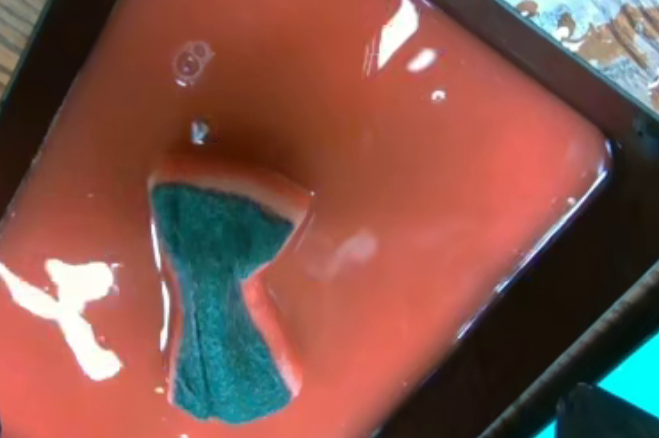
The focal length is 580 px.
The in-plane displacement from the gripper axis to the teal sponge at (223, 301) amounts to 18 millimeters left and 45 millimeters down.
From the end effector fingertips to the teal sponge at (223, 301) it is 105 millimeters.
